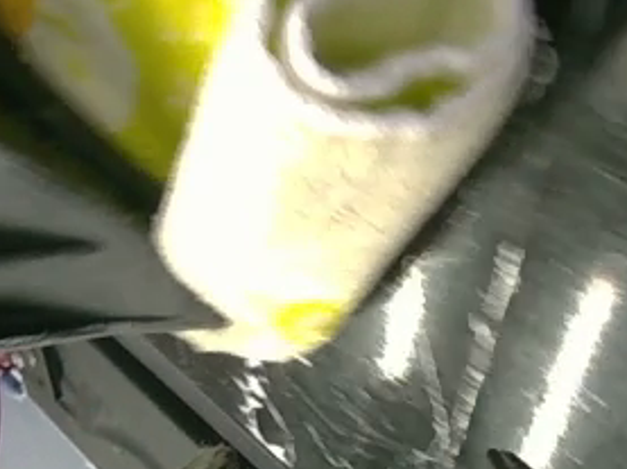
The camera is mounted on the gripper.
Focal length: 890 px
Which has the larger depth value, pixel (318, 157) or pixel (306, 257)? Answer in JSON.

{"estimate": "pixel (306, 257)"}

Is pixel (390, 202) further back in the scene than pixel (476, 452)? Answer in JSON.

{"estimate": false}

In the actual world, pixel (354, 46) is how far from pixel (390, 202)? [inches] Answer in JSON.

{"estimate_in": 1.3}

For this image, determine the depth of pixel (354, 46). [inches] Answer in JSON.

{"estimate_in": 5.8}

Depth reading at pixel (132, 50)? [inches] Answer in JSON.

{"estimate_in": 9.4}

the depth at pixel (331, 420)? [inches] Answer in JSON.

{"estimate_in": 11.2}

